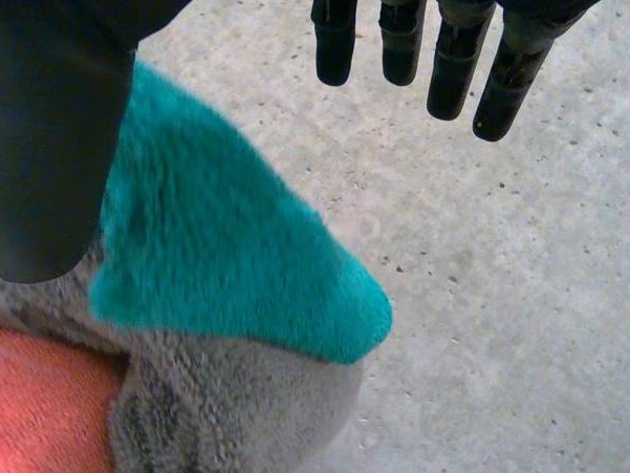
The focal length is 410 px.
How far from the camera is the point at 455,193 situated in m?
0.567

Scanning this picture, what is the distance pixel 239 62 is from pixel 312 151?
0.581 feet

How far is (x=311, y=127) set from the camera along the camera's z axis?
0.597 metres

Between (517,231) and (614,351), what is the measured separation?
0.199 m

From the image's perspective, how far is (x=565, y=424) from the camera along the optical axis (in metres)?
0.541

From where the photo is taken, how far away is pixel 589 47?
54.5 cm

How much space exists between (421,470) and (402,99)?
0.517 meters

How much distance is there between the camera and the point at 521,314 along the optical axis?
1.808ft

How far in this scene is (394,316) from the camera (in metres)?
0.587

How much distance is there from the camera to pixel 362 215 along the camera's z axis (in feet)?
1.918

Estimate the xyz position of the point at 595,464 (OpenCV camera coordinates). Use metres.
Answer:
(0.367, 0.297, 0.535)

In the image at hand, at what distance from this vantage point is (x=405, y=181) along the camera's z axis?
1.892 ft

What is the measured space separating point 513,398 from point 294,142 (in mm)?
465

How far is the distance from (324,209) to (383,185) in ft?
0.294

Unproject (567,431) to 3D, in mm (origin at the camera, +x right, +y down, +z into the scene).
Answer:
(334, 258, 540)

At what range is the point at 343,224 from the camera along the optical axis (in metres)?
0.588

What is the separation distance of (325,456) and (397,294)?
25.3 cm

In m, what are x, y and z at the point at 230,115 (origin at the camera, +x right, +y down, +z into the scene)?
(-0.127, -0.181, 0.616)
